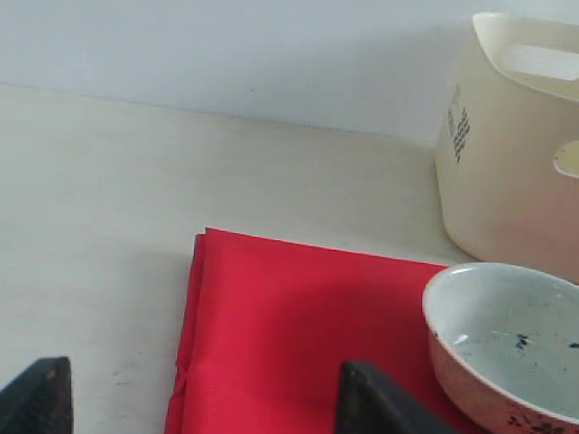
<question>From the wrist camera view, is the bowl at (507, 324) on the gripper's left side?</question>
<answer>Nope</answer>
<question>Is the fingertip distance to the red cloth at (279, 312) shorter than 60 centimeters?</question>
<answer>Yep</answer>
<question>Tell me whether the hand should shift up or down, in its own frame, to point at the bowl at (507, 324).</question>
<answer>down</answer>
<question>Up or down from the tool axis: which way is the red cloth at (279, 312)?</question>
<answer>down</answer>
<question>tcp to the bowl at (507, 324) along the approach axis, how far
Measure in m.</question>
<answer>0.225</answer>
